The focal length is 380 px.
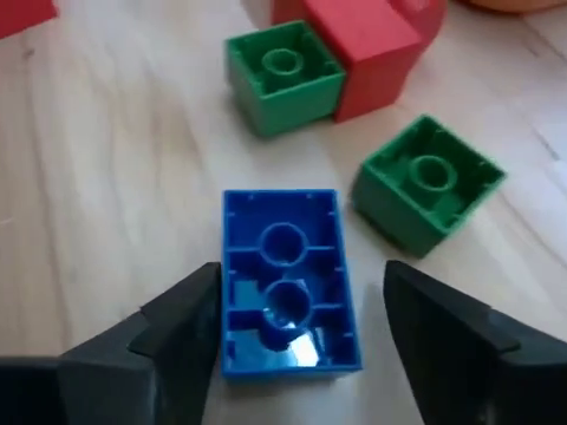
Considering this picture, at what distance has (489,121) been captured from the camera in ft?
0.53

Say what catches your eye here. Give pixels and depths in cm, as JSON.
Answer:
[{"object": "blue block", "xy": [285, 281], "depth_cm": 9.5}]

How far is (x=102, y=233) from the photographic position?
12.2 centimetres

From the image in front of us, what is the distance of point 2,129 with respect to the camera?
0.452 feet

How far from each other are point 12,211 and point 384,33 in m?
0.14

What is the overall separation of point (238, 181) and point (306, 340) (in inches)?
2.45

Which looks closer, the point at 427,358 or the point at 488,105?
the point at 427,358

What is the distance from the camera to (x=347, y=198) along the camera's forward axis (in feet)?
0.45

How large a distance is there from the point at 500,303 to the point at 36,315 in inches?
5.55

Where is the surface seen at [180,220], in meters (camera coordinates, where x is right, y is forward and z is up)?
(-0.035, 0.126, -0.003)

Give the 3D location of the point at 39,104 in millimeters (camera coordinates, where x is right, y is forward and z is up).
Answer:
(-96, 145, 43)

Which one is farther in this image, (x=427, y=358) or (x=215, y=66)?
(x=215, y=66)

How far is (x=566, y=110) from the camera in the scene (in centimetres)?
16.7

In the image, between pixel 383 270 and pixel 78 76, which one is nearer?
pixel 383 270

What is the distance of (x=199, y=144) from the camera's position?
0.14 metres

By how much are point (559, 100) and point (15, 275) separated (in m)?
0.22

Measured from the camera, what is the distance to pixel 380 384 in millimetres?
108

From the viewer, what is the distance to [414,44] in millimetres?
133
